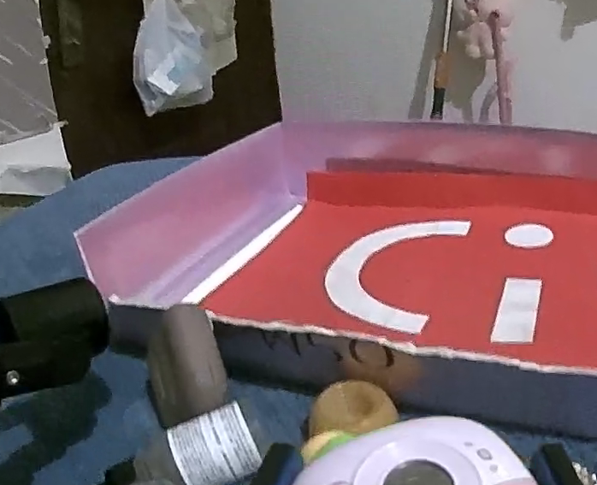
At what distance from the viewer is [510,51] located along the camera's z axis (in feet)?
3.941

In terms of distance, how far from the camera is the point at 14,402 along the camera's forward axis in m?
0.262

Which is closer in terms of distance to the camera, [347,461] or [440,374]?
[347,461]

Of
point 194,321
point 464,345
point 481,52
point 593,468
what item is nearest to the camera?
point 593,468

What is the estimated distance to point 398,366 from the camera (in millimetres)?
191

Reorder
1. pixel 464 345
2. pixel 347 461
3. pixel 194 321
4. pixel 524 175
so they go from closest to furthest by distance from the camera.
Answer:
pixel 347 461 → pixel 194 321 → pixel 464 345 → pixel 524 175

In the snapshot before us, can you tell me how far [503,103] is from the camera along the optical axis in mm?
1217

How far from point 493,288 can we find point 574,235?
88 millimetres

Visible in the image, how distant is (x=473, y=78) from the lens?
132.8cm

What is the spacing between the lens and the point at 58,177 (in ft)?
3.164

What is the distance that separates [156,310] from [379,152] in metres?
0.230

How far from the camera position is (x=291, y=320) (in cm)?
28.4

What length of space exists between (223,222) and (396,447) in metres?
0.312

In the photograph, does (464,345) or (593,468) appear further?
(464,345)

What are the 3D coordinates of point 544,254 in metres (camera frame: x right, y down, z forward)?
(0.152, 0.005, 0.302)

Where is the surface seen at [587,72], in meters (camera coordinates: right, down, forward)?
(0.708, -0.468, 1.153)

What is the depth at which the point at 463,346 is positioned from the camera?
0.236 metres

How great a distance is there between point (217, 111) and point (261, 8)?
0.383m

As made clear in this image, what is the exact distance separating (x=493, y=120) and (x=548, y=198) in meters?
1.111

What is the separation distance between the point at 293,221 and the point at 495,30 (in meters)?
1.005

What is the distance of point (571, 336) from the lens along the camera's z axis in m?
0.224

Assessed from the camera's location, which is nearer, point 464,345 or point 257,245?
point 464,345

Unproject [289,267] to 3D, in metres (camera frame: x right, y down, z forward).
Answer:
(-0.006, 0.016, 0.343)
